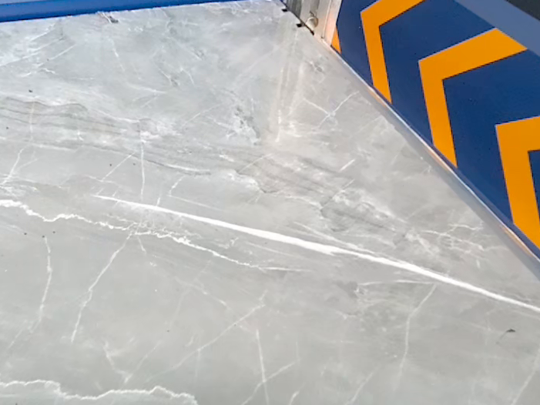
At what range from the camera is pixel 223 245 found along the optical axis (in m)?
0.251

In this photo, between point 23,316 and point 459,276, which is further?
point 459,276

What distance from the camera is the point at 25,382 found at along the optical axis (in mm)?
184

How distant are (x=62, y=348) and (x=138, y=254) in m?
0.056

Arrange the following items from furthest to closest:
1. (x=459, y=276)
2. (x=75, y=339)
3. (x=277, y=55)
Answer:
(x=277, y=55) → (x=459, y=276) → (x=75, y=339)

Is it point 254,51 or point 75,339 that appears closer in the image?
point 75,339

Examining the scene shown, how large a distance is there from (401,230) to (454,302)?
0.044 m

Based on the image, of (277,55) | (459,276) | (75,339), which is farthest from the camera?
(277,55)

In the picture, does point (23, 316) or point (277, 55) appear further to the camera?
point (277, 55)

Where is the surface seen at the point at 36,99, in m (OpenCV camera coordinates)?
(-0.148, -0.061, 0.309)

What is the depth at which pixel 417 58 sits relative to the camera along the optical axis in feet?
1.390

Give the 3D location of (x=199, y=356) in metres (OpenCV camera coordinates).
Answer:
(-0.029, 0.058, 0.207)

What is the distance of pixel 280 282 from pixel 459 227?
107mm

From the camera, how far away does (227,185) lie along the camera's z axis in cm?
28.2

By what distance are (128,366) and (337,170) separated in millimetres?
162

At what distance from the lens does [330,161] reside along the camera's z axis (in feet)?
1.019

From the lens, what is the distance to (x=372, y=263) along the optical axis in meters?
0.259

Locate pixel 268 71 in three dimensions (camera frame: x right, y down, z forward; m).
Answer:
(-0.004, -0.087, 0.374)

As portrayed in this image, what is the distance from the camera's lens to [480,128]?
38.3cm

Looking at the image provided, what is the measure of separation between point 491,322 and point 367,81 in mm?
283

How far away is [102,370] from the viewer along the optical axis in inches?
7.62

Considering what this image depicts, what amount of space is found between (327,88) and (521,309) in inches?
7.14

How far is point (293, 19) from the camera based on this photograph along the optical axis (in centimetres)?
43.9
